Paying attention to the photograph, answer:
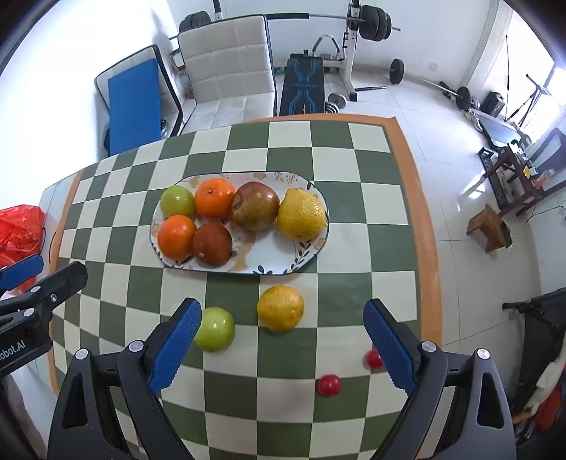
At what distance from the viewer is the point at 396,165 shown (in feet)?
1.148

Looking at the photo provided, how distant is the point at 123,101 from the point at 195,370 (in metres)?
1.099

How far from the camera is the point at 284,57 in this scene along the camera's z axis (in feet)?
4.944

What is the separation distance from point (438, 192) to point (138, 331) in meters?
1.587

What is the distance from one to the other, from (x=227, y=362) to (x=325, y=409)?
0.157 m

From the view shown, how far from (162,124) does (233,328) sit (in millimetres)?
1029

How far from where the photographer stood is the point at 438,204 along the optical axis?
1098 millimetres

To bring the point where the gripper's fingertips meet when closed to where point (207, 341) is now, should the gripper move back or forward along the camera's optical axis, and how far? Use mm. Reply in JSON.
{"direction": "forward", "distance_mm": 106}

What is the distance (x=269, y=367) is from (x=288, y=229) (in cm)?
18.8

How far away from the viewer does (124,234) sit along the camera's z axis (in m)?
0.343

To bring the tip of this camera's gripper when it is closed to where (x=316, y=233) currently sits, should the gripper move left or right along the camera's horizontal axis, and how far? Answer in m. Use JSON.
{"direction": "right", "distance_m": 0.042}

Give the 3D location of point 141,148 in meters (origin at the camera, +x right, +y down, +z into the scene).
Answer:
(-0.338, -0.222, 0.414)

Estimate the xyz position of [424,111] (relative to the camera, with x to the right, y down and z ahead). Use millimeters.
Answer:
(1292, -1148, 1388)

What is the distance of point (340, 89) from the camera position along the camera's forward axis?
1.497m

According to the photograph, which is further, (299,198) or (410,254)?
(410,254)

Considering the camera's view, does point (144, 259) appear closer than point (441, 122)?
Yes

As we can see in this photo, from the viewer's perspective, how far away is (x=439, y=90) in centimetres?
153.5

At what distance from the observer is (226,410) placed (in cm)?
24.1

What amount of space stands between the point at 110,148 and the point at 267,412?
118.1 centimetres

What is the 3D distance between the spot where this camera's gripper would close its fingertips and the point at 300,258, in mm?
161

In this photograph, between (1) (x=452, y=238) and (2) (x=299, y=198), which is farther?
(1) (x=452, y=238)

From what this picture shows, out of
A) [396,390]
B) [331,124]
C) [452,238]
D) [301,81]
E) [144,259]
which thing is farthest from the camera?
[301,81]

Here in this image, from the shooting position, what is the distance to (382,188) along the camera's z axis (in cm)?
33.6

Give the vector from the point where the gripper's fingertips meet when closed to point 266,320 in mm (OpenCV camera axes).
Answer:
(-18, 58, 115)

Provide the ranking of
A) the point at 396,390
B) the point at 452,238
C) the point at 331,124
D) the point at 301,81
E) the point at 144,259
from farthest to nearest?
the point at 301,81, the point at 452,238, the point at 331,124, the point at 144,259, the point at 396,390

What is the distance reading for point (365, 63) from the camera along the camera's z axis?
4.985 feet

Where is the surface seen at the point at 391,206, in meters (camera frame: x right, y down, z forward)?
(0.181, -0.055, 0.324)
